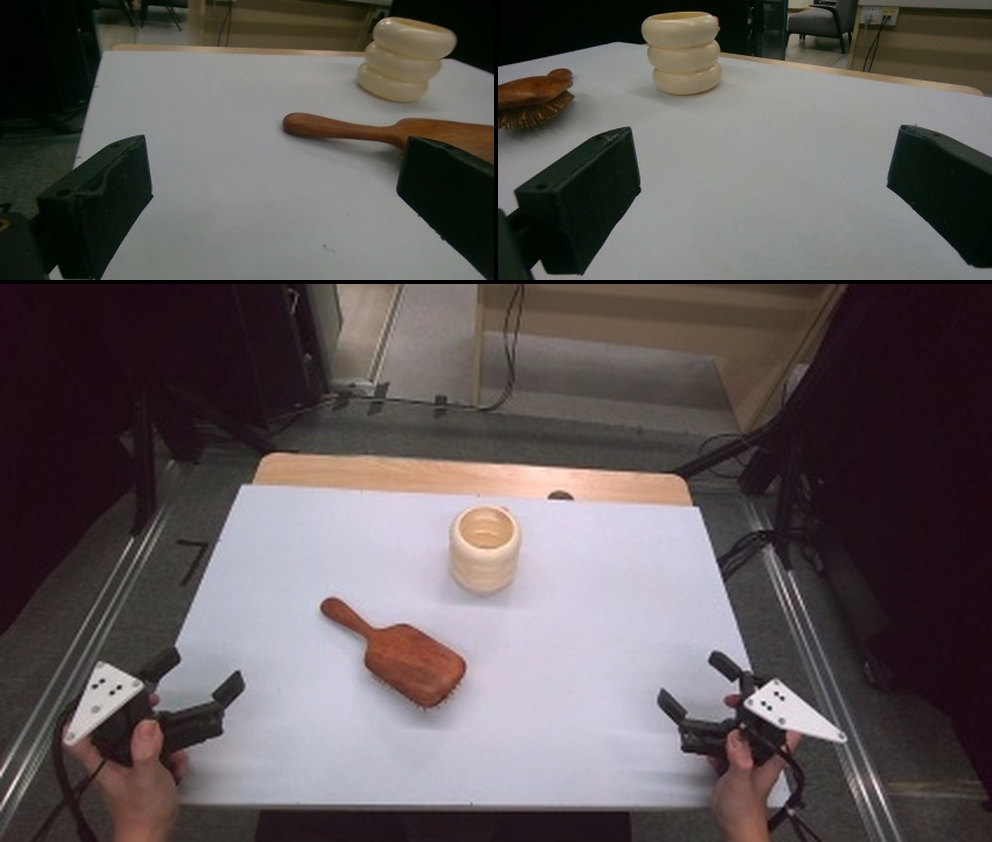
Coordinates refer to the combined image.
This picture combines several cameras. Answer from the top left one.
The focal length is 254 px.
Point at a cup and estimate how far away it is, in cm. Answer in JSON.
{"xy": [406, 59], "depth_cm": 34.0}
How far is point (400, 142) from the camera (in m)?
0.23
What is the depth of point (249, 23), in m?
1.57
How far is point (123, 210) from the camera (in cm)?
7.2
